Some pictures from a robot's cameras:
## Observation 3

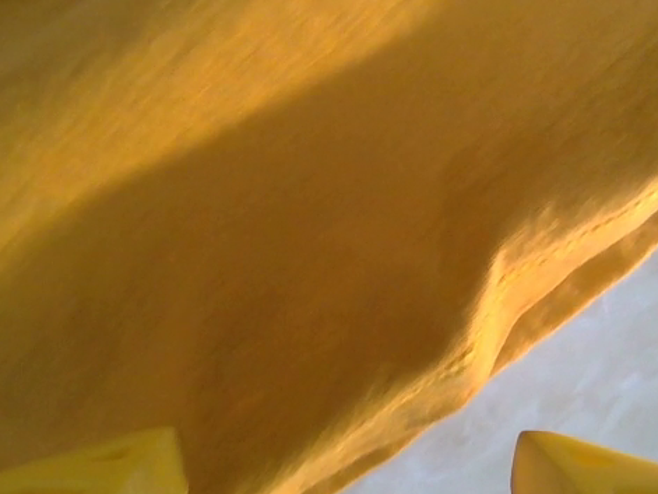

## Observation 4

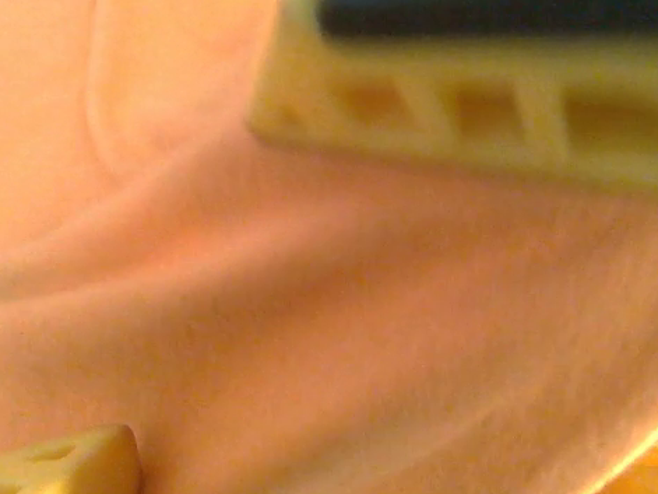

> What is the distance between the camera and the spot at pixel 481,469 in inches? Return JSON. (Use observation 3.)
{"estimate_in": 5}
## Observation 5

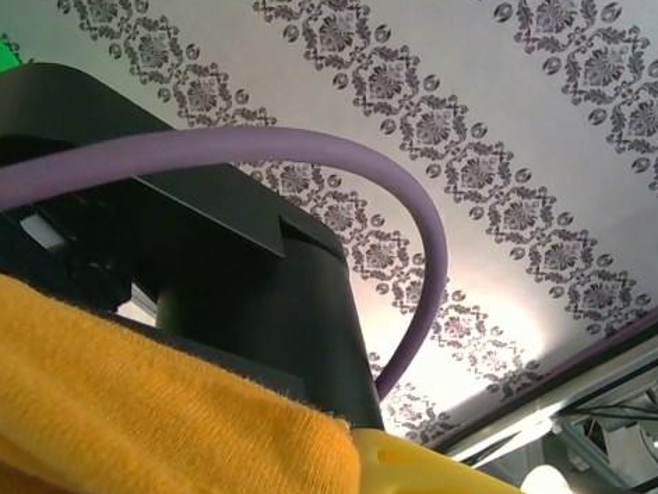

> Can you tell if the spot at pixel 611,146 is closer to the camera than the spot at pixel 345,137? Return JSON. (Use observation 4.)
{"estimate": true}
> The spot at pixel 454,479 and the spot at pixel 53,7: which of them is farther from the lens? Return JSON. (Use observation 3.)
{"estimate": "spot at pixel 454,479"}
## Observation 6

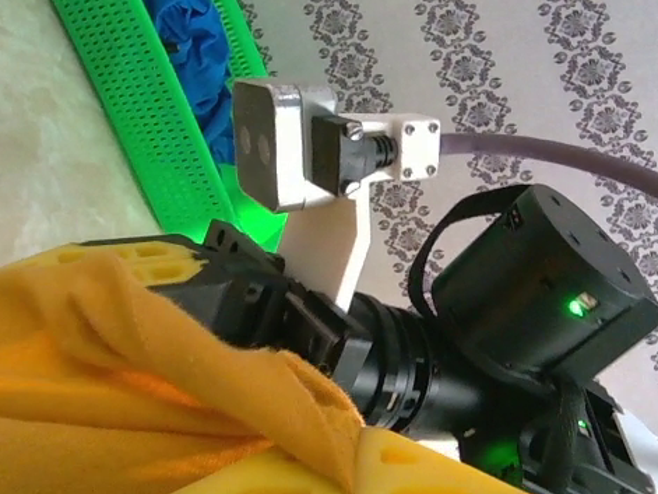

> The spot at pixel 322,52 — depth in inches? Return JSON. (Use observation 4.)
{"estimate_in": 2}
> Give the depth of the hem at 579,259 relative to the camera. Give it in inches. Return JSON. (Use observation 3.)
{"estimate_in": 5}
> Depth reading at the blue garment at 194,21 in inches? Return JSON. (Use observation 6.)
{"estimate_in": 22}
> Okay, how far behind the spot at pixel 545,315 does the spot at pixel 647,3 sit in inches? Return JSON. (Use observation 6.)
{"estimate_in": 16}
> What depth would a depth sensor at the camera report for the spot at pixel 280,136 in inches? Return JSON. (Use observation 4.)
{"estimate_in": 3}
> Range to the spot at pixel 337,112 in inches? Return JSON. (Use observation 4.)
{"estimate_in": 2}
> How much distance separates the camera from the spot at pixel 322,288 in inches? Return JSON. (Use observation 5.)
{"estimate_in": 6}
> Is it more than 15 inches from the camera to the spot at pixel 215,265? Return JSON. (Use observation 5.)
{"estimate": false}
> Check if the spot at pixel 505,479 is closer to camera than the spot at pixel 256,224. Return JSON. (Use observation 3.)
{"estimate": false}
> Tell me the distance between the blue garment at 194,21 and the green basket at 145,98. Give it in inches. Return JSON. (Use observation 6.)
{"estimate_in": 5}
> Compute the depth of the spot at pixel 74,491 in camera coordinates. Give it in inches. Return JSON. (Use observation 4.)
{"estimate_in": 3}
